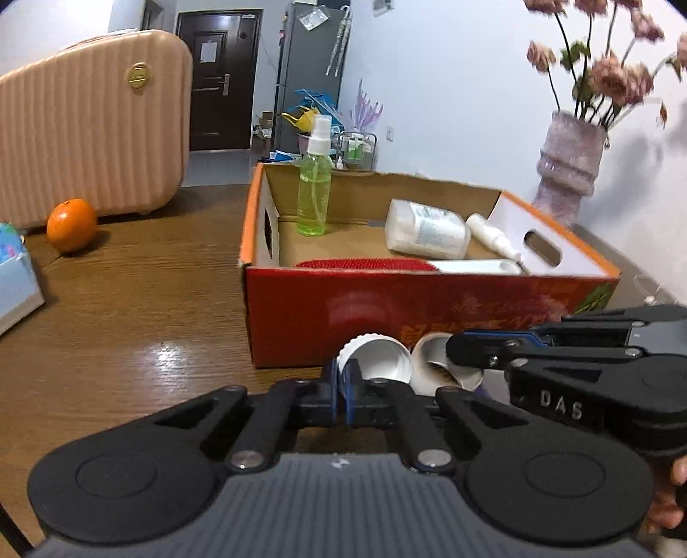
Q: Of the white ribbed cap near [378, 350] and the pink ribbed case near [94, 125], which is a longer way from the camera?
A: The pink ribbed case, it's more distant.
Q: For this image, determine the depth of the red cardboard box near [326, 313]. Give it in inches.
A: About 6.6 inches.
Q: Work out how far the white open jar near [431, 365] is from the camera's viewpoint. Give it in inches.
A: Estimated at 7.2 inches.
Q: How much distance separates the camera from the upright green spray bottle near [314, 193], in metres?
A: Somewhere near 0.317 metres.
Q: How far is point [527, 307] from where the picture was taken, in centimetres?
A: 20.2 centimetres from the camera.
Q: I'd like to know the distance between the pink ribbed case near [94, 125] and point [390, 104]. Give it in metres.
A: Roughly 1.788 metres in a straight line.
